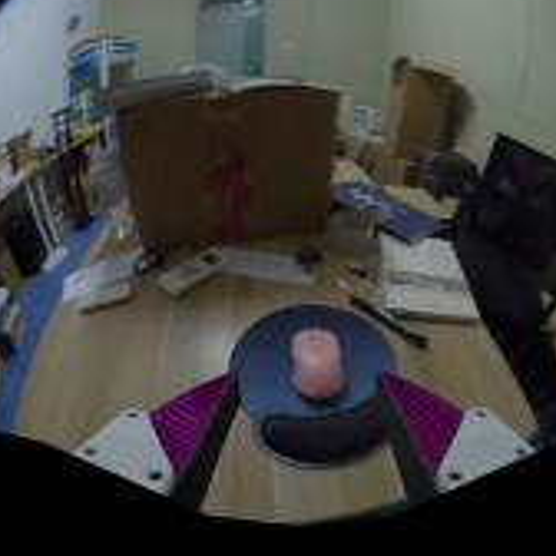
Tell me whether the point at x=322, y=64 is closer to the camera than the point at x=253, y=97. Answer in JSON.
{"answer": false}

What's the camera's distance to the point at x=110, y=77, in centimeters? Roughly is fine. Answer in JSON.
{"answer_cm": 232}

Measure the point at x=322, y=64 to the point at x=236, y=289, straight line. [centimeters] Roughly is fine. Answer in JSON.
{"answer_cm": 362}

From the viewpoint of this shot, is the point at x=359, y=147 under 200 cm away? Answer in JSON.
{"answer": false}

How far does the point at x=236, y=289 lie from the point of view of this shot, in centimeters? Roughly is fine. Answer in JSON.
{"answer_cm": 50}

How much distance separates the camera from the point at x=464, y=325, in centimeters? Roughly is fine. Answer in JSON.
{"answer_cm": 41}

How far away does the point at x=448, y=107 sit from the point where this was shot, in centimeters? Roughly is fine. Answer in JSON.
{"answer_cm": 175}

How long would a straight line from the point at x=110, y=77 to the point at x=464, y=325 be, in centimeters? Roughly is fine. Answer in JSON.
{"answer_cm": 386}

